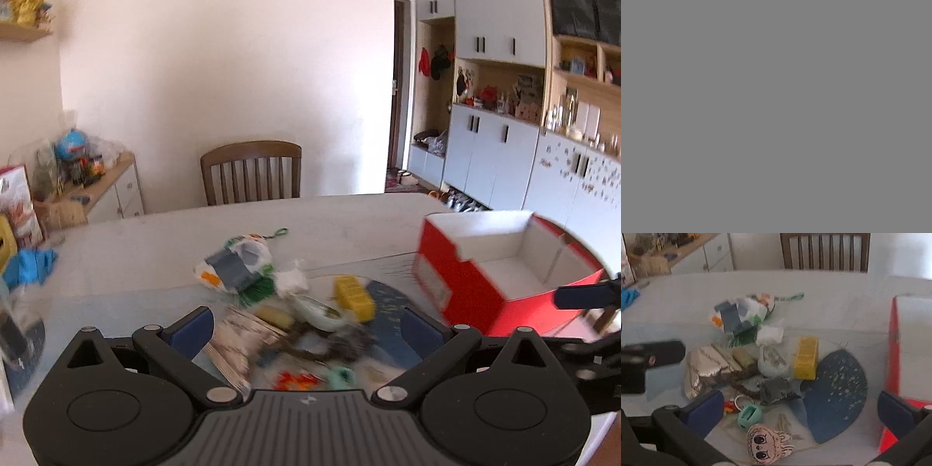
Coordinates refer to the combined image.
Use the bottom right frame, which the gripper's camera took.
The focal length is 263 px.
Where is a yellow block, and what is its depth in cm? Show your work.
Pixel: (806, 358)
Endpoints: (794, 356), (818, 359)
Span in pixels = √((818 − 794)² + (359 − 356)²) = 24 px
Physical span ≈ 3.8 cm
Depth = focal length × physical span / span in pixels = 263 × 3.8 / 24 = 41.6 cm
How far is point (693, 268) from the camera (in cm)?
104.7
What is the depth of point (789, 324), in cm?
53.8
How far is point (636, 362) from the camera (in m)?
0.127
